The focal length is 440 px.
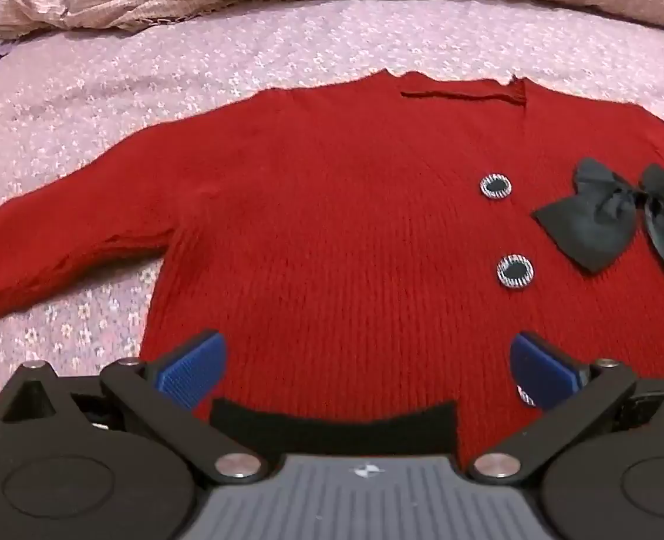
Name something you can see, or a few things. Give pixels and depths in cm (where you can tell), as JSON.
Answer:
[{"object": "pink flowered sheet", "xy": [252, 57], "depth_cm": 45.8}, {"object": "red knitted cardigan", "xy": [322, 238], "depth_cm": 27.0}, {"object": "black hem band", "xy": [334, 421]}, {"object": "dark bow", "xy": [599, 225], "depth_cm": 26.0}]

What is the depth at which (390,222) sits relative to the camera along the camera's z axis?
0.907ft

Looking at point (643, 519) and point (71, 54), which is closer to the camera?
point (643, 519)

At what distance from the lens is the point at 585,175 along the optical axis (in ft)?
0.954

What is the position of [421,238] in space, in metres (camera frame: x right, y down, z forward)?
(0.055, -0.019, 0.267)

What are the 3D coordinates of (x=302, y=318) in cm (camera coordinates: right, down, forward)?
(-1.6, 2.6, 23.6)

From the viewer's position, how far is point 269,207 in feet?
0.944

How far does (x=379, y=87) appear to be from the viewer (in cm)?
38.0

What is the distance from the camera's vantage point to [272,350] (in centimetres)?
22.4

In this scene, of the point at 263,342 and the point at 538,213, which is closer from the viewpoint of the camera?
the point at 263,342

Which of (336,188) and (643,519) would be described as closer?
(643,519)

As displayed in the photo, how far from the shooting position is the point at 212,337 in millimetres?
132

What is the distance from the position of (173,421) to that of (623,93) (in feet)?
1.754

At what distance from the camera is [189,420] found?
0.077m

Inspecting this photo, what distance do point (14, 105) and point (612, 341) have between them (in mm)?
682

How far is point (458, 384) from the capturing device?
0.686ft

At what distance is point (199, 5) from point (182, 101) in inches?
11.05

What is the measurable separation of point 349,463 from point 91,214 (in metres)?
0.282
